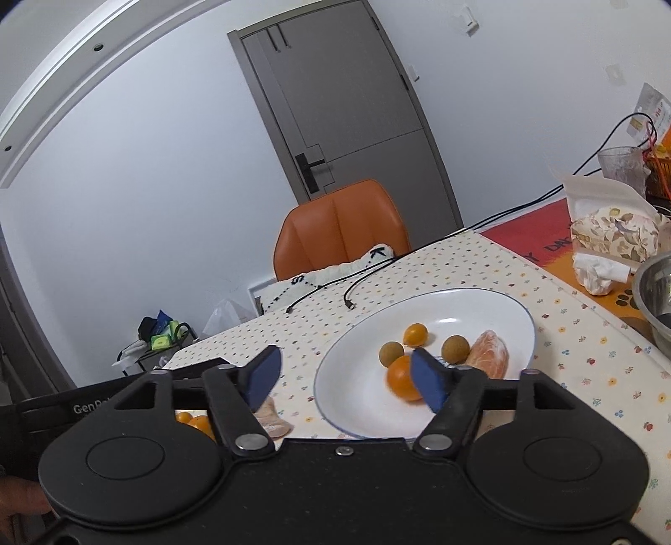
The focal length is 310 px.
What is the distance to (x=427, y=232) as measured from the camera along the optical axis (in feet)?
6.024

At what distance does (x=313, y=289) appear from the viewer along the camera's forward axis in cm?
94.4

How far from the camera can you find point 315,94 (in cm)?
155.6

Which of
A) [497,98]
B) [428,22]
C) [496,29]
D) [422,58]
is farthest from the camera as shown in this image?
[422,58]

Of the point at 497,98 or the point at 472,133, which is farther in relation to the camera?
the point at 472,133

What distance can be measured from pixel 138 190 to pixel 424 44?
1838 mm

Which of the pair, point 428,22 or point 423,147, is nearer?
point 428,22

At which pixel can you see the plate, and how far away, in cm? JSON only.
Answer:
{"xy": [482, 306], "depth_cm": 29.9}

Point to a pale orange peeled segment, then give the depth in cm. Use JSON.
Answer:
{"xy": [491, 354], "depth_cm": 23.1}

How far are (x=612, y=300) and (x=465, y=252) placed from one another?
11.68 inches

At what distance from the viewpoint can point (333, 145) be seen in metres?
1.652

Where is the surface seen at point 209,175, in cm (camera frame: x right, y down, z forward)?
(-79.5, -60.0, 164.8)

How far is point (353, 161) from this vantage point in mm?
1686

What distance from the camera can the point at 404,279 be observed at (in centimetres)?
51.8

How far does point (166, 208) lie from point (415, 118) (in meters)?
1.592

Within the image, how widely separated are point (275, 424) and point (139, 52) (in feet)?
7.683

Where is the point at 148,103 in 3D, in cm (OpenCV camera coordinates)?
(-123.9, -109.8, 146.1)

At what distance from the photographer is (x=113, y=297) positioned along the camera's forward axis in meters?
1.796

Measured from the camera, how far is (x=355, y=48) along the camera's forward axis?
148.4 centimetres
